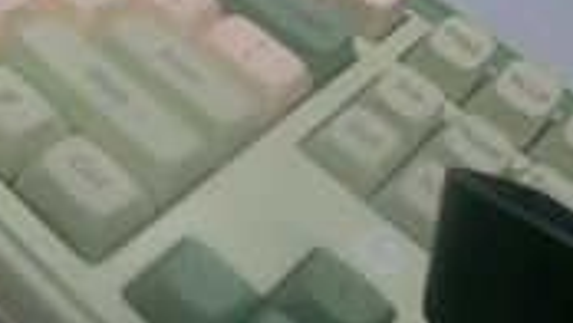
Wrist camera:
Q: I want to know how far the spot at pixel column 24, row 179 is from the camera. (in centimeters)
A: I'd say 12.9 centimeters.
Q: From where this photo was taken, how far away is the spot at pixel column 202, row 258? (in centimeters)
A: Depth: 12.9 centimeters.
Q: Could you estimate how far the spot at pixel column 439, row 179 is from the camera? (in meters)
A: It's 0.164 meters away.
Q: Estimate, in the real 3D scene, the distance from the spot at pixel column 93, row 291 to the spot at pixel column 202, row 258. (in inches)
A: Roughly 0.8 inches.
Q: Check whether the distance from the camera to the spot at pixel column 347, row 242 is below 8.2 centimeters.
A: no
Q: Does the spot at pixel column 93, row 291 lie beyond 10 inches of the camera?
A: no
